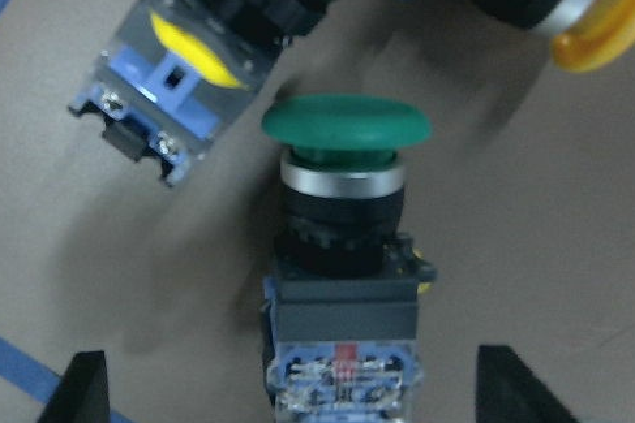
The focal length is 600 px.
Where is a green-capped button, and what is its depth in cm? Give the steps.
Pixel: (333, 130)
Edges: (262, 126), (428, 136)
Size in the image = sqrt((428 - 262)^2 + (136 - 126)^2) = 166 px
True size: about 3.6 cm
Depth = focal length * true size / size in the image = 600 * 3.6 / 166 = 13.0 cm
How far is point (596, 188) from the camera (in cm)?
16.6
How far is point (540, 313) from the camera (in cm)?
17.2
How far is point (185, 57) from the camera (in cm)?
10.7
